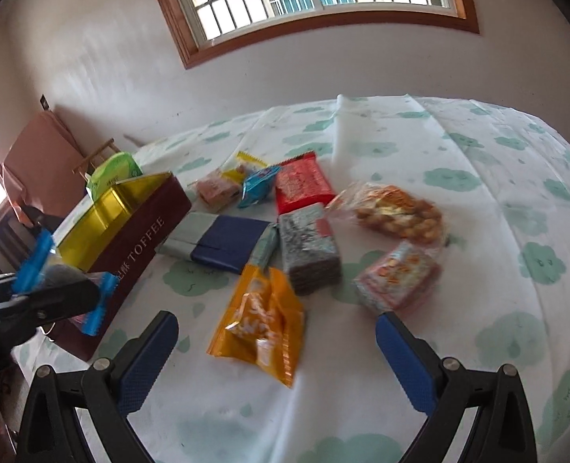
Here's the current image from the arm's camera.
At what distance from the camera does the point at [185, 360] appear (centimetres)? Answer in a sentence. The point at [185, 360] lies at roughly 14.3 cm from the camera.
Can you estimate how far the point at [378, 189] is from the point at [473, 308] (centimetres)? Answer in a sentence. The actual distance between the point at [473, 308] and the point at [378, 189] is close to 12.1 cm.
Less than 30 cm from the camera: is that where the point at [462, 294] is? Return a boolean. True
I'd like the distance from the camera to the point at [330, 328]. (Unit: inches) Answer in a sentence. The z-distance from the camera to the point at [330, 328] is 5.5 in.
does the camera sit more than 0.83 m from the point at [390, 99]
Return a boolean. False
